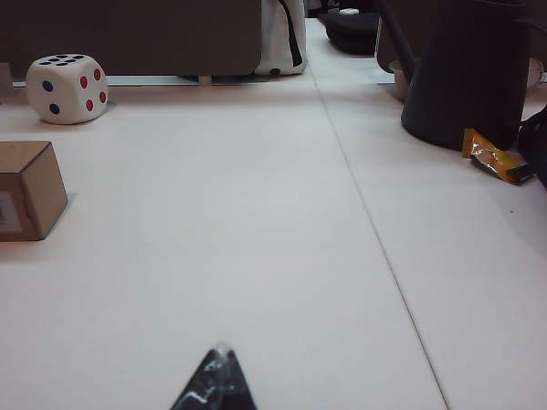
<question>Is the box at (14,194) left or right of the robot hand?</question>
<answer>To reach the box at (14,194), the hand has to go left.</answer>
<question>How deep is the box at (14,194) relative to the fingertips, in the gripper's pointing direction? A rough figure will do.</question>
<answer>The axial distance from the jaws to the box at (14,194) is 0.22 meters.</answer>
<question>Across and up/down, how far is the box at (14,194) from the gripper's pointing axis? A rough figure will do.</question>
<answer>To center the box at (14,194) on the tool axis, the gripper moves 0.20 meters left and 0.10 meters down.</answer>
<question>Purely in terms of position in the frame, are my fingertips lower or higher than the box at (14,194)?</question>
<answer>The fingertips are lower in the frame.</answer>
